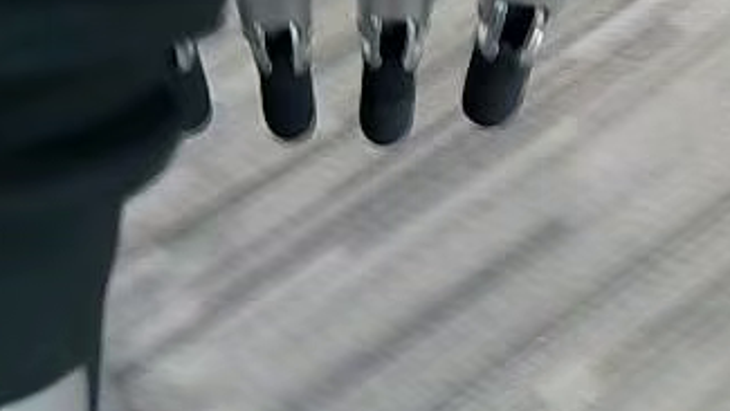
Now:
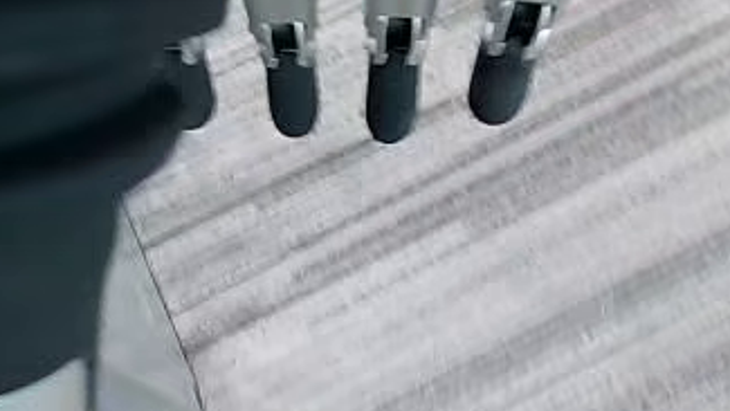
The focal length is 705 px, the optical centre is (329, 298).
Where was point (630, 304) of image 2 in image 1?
[471, 297]
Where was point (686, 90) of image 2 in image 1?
hidden
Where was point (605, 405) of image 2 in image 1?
[457, 378]
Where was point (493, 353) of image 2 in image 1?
[369, 348]
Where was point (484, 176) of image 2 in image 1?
[348, 200]
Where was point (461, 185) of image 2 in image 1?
[331, 209]
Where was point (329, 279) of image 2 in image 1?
[232, 302]
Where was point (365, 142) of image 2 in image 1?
[246, 177]
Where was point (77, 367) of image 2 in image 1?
on the gripper
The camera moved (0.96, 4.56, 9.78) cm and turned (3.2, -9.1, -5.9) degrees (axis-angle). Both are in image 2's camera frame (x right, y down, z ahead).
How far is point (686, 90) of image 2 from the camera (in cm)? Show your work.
Match in image 1: hidden, so can't triangulate
Estimated depth ~ 53.6 cm
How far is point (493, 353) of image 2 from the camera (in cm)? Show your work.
Match in image 1: (369, 348)
Lens distortion: small
Corrected for the turn = (369, 348) rotated by (-3.2, 9.1, 5.9) degrees = (476, 399)
Parallax in y = 399 - 353 = 46 px
Pixels from centre = 399 - 298 = 101 px
Depth = (focal length * move down - pixels from centre * move ahead) / parallax = (705 * 4.56 - 101 * 9.78) / 46 = (3214.8 - 987.78) / 46 = 2227.02 / 46 = 48.4 cm
